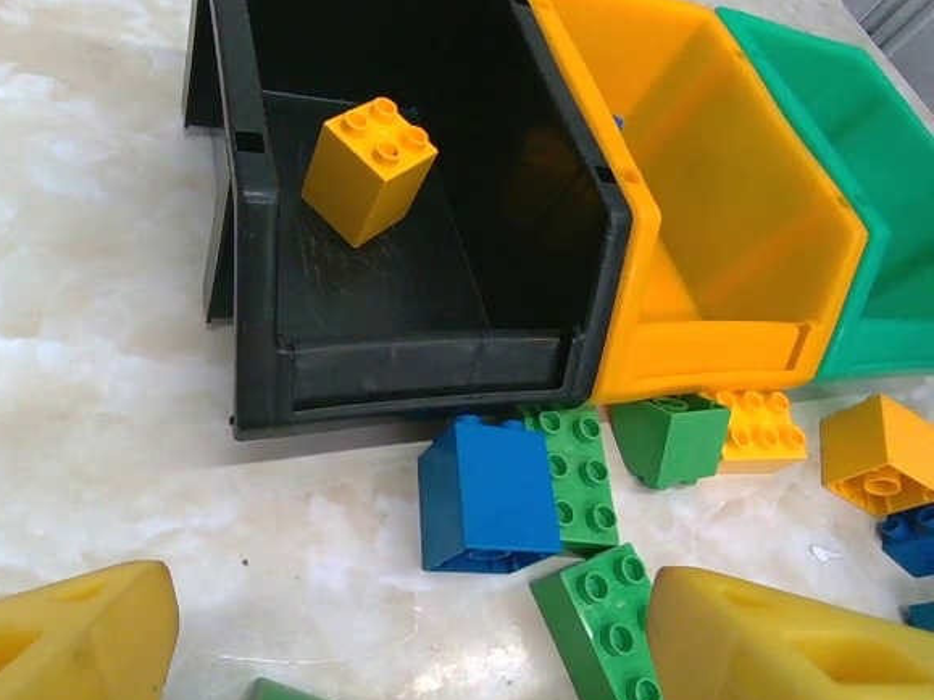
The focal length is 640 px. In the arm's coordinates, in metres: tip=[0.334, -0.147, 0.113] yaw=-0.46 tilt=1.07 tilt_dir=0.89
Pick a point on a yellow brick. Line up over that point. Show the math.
Yellow brick: pixel (368, 170)
Going straight down, the gripper lands at: (272, 675)
Offset right in the image ≈ 0.005 m
Offset up in the image ≈ 0.156 m
Image right, in the arm's axes = (cos(yaw), sin(yaw)) = (cos(-0.46), sin(-0.46)) = (0.896, -0.444)
Image up, in the arm's axes = (-sin(yaw), cos(yaw)) = (0.444, 0.896)
Move = offset right × image right + offset up × image up = 0.005 × (0.896, -0.444) + 0.156 × (0.444, 0.896) = (0.074, 0.138) m
New position = tip + move = (0.334, -0.147) + (0.074, 0.138) = (0.408, -0.009) m
Length of the move = √(0.074² + 0.138²) = 0.157 m
Lined up before the move (within 0.02 m)? 0.157 ≥ 0.02, so no
